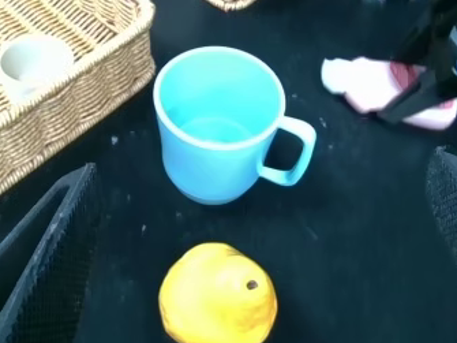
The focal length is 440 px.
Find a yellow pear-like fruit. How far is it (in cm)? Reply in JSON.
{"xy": [217, 298], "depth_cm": 23.9}
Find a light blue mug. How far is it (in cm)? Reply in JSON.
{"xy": [217, 93], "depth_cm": 31.8}
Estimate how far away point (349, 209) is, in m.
0.35
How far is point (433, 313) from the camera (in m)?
0.31
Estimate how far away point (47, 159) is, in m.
0.34
